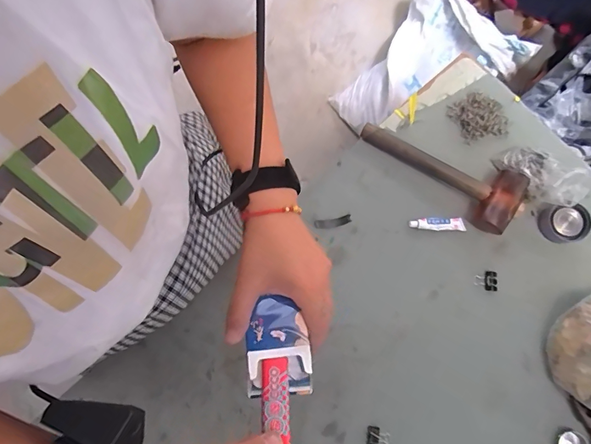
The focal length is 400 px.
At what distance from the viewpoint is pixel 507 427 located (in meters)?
0.653

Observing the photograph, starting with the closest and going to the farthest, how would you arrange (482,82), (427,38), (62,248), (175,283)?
(62,248)
(175,283)
(482,82)
(427,38)

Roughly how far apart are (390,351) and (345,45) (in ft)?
4.192

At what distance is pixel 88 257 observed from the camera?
0.233 meters

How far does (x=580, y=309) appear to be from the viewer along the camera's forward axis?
2.082ft

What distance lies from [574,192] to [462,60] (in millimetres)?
310

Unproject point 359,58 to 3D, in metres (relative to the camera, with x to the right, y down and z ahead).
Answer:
(0.240, -0.611, 1.521)

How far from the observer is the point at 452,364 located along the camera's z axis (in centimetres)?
67.2

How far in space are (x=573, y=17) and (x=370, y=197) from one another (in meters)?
0.941

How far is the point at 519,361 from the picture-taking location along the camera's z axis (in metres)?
0.665

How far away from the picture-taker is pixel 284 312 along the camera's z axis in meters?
0.356

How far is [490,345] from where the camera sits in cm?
67.2

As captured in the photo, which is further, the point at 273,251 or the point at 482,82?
the point at 482,82

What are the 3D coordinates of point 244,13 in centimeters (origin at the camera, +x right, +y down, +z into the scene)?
(-3.7, -15.1, 29.4)

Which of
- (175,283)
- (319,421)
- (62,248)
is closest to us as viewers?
(62,248)

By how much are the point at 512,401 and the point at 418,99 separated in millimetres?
548

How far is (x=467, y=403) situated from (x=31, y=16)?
2.443 ft

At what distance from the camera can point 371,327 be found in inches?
26.70

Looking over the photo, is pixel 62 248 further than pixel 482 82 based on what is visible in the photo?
No

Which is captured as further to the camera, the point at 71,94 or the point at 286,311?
the point at 286,311

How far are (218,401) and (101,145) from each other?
55.8cm

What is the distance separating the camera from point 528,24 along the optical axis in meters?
1.449

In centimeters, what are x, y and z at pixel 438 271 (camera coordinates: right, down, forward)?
(24.3, 8.4, 68.4)
